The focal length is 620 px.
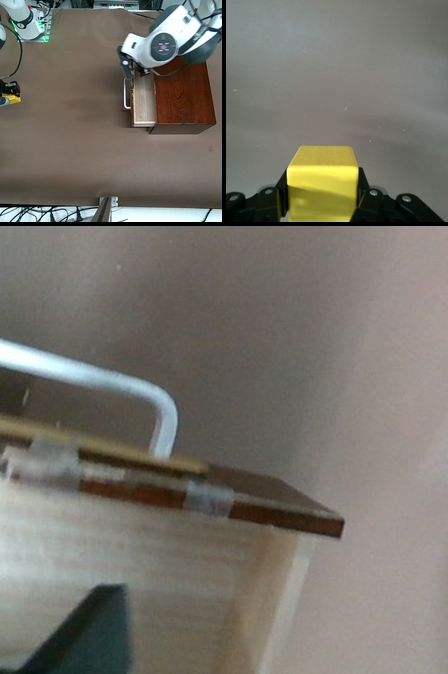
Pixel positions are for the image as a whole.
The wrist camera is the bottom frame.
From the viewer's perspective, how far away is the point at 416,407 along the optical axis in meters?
0.508

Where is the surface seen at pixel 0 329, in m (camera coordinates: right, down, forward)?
(-0.135, -0.075, 0.404)

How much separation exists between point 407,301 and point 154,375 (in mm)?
211

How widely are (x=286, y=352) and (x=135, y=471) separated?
9.02 inches

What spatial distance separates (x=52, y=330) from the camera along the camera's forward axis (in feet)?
1.354

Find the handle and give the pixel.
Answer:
[10,354]

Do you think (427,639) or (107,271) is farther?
(427,639)

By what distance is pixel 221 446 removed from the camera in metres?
0.466

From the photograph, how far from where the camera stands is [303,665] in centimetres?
53.2

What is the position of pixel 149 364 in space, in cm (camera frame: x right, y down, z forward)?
(-4.9, -5.9, 43.6)

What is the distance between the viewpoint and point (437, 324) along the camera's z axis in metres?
0.497

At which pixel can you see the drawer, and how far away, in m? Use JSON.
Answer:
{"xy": [10, 562], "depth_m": 0.318}

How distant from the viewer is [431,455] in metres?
0.525

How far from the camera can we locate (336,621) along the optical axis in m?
0.534

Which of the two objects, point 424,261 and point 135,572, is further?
point 424,261

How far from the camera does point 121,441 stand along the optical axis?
1.449 ft

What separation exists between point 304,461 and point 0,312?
23.6 centimetres

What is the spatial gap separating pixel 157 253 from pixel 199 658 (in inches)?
10.06
